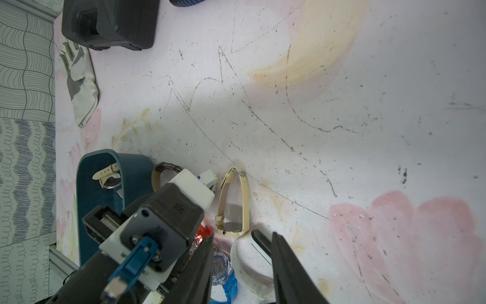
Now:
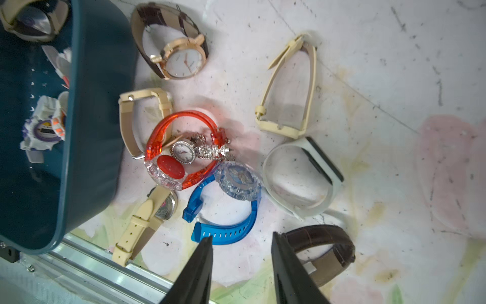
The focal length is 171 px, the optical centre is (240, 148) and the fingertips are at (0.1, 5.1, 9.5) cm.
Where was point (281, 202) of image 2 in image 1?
[247, 282]
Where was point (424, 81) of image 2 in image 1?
[318, 181]
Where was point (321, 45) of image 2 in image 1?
[249, 166]
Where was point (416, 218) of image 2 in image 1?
[356, 293]
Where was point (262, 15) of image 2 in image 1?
[215, 155]
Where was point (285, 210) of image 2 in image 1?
[250, 290]
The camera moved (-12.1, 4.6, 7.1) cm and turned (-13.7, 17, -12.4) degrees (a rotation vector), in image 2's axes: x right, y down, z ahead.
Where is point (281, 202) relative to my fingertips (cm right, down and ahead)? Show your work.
In image 1: (247, 282)
Lens distortion: small
With the camera's turn undone = (247, 282) rotated by (13.7, -17, 12.4) degrees = (175, 224)
Parallax in x = 175 − 281 = -106 px
Pixels from centre = 175 − 240 = -65 px
Depth = (focal length × move right − pixels from centre × move ahead) / parallax = (171 × (-12.1) − (-65) × 7.1) / (-106) = (-2069.1 − (-461.5)) / (-106) = -1607.6 / (-106) = 15.2 cm
Right of the camera ≈ 3.7 cm
Down from the camera ≈ 4.4 cm
From the fingertips = (right, down, depth) − fingertips = (3.7, 4.4, 15.2) − (0.1, 5.1, 9.5) = (3.6, -0.7, 5.7) cm
Between the fingers? no
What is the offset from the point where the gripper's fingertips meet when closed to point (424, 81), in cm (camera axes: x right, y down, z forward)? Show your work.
In image 1: (318, 181)
Lens distortion: small
With the camera's turn undone = (318, 181) rotated by (13.7, -17, 12.4) degrees = (258, 148)
Parallax in x = 258 − 424 = -166 px
Pixels from centre = 258 − 240 = 18 px
Depth = (focal length × move right − pixels from centre × move ahead) / parallax = (171 × (-12.1) − 18 × 7.1) / (-166) = (-2069.1 − 127.8) / (-166) = -2196.9 / (-166) = 13.2 cm
Right of the camera ≈ 14.3 cm
Down from the camera ≈ -4.9 cm
From the fingertips = (right, down, depth) − fingertips = (14.3, -4.9, 13.2) − (0.1, 5.1, 9.5) = (14.2, -10.0, 3.7) cm
Between the fingers? no
